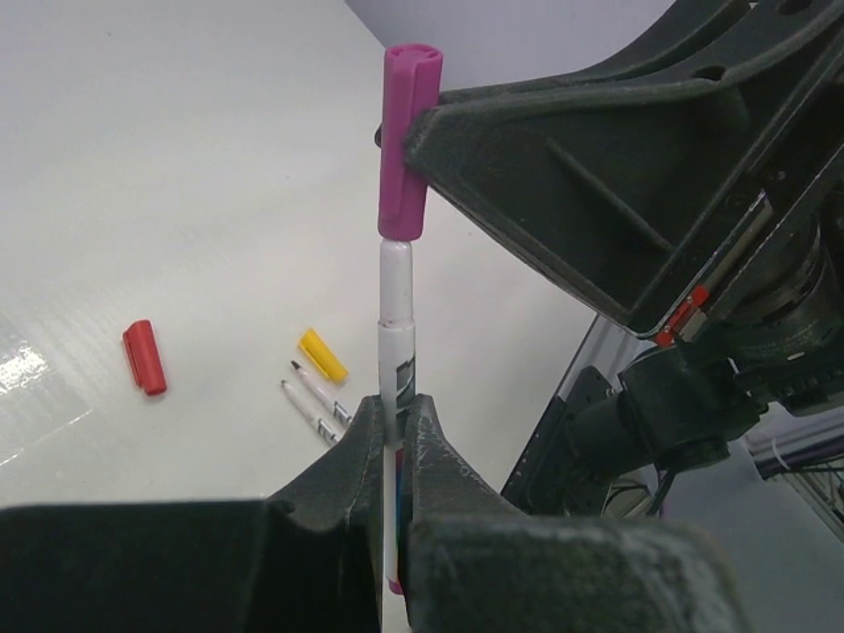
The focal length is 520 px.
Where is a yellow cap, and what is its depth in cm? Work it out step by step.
Pixel: (322, 355)
Endpoints: (302, 333), (343, 381)
Size in pixels = √((343 − 302)² + (381 − 333)²) = 63 px
Physical size ≈ 4.3 cm
Depth = focal length × physical size ÷ size in pixels = 520 × 4.3 ÷ 63 = 35.5 cm
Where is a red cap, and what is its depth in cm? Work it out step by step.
Pixel: (145, 356)
Endpoints: (134, 322), (153, 396)
Size in pixels = √((153 − 134)² + (396 − 322)²) = 76 px
Physical size ≈ 4.3 cm
Depth = focal length × physical size ÷ size in pixels = 520 × 4.3 ÷ 76 = 29.4 cm
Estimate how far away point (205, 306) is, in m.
0.319
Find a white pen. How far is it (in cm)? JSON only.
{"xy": [397, 336], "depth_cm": 13.1}
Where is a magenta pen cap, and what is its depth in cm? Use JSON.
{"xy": [404, 145], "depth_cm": 10.9}
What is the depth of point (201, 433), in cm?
28.0
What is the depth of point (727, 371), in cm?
34.5
